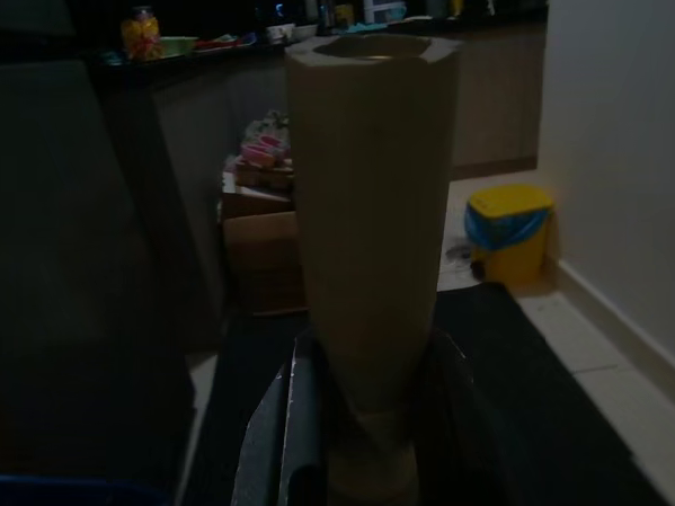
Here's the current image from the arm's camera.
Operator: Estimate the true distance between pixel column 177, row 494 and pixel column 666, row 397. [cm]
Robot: Just about 98.0 centimeters.
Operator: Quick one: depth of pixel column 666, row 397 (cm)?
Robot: Approximately 94.5 centimeters.
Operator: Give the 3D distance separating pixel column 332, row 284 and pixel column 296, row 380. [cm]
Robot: That's roughly 1.7 centimeters.
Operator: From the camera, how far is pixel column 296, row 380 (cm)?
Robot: Depth: 7.5 centimeters.
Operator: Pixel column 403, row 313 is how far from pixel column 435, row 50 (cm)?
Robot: 4.0 centimeters
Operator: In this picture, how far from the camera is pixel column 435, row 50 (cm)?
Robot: Somewhere near 6.0 centimeters.
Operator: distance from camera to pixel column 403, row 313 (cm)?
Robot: Estimated at 7.5 centimeters.
